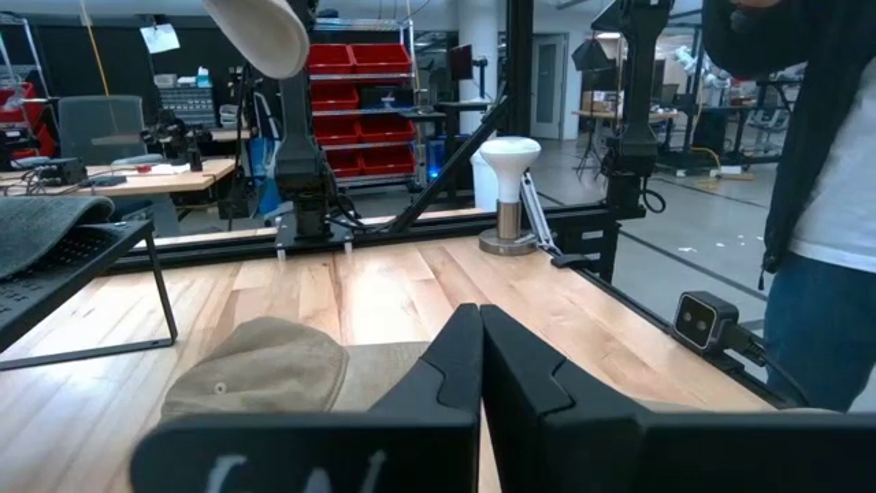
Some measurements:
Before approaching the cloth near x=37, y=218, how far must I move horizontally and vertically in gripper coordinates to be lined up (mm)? It's 324mm left and 37mm down.
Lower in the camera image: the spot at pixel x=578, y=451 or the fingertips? In the camera image, the spot at pixel x=578, y=451 appears lower than the fingertips.
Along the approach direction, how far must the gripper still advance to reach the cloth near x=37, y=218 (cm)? Roughly 23cm ahead of the tips.
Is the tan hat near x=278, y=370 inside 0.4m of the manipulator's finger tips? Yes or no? Yes.
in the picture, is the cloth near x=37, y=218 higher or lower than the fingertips The cloth near x=37, y=218 is higher in the picture.
